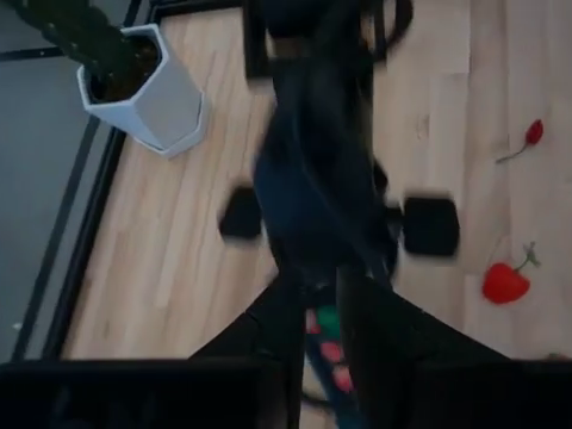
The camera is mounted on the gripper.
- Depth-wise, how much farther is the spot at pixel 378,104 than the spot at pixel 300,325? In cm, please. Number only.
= 45.7
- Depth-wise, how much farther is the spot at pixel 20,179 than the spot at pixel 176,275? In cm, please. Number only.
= 144.6
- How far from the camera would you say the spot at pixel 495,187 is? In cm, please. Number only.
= 45.6
